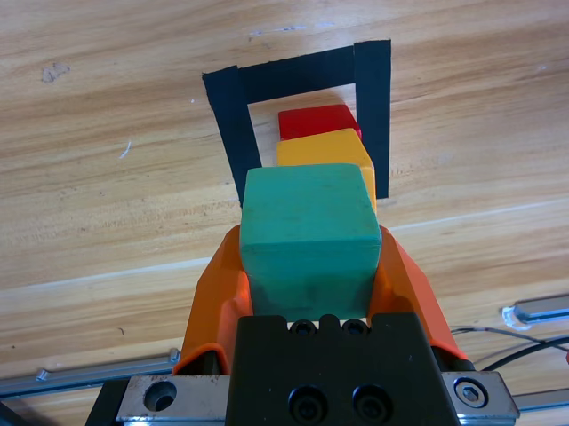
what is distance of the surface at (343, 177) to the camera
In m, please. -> 0.119
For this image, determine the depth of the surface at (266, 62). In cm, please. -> 18.8
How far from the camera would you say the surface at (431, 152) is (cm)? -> 22.5
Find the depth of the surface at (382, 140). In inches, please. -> 8.6
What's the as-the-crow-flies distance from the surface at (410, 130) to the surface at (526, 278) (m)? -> 0.193
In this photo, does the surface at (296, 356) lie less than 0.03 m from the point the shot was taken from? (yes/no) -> No
